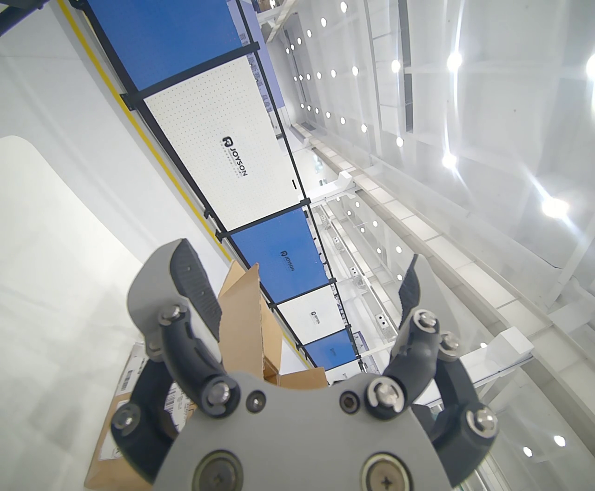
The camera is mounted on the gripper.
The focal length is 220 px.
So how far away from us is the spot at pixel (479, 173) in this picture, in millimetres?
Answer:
Around 5339 mm.
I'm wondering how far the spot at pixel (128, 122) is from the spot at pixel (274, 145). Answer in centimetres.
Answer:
They're about 122.8 cm apart.
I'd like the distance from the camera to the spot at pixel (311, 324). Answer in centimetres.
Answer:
403.9 cm, roughly.
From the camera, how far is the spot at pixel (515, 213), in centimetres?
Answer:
I'd estimate 485.5 cm.
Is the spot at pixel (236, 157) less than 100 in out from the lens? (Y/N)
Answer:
Y
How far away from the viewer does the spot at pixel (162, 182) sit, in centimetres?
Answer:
Approximately 189.7 cm.
